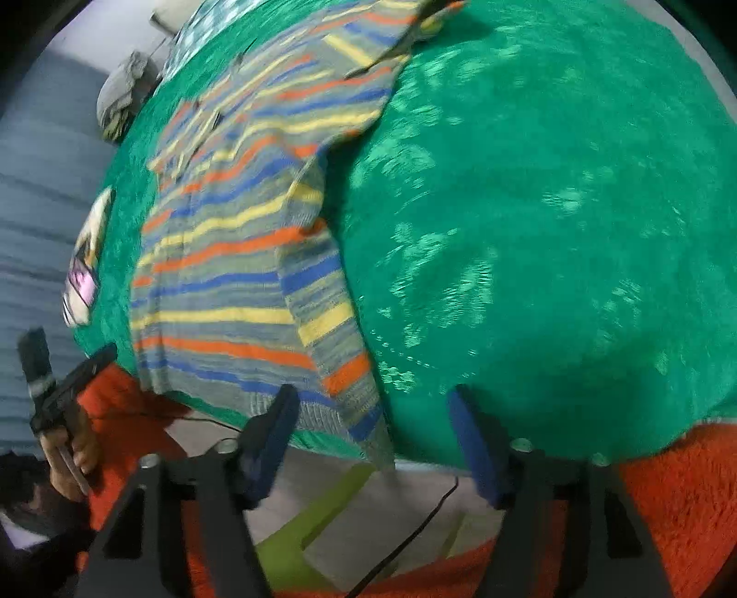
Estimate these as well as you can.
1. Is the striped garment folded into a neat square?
No, it is spread out with a sleeve extended.
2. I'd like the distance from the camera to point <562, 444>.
About 4.3 inches
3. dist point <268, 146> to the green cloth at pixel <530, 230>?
About 8.4 inches
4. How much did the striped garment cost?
I can't tell the garment's price from the photo.
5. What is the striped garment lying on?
A green patterned cloth surface
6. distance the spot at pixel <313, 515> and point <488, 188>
About 17.8 inches
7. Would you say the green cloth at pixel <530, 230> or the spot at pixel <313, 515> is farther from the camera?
The spot at pixel <313, 515>
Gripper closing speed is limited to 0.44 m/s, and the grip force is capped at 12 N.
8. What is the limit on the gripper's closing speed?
The gripper's closing speed is limited to 0.44 m/s.
